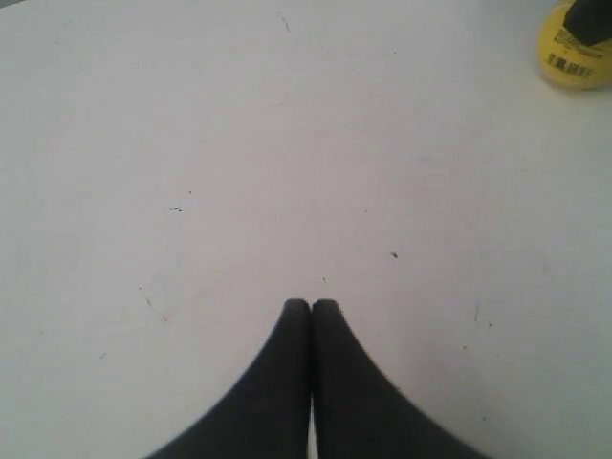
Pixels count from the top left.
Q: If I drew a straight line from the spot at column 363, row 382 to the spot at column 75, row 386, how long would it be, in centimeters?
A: ~23.0 cm
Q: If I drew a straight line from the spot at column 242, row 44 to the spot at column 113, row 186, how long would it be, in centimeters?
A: ~18.8 cm
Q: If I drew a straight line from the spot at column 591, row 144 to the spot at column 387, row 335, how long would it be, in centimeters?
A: ~18.5 cm
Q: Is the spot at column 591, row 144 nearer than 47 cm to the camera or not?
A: Yes.
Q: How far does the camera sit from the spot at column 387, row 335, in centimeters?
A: The camera is 23.7 cm from the spot at column 387, row 335.
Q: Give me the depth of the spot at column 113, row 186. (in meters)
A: The camera is 0.355 m from the spot at column 113, row 186.
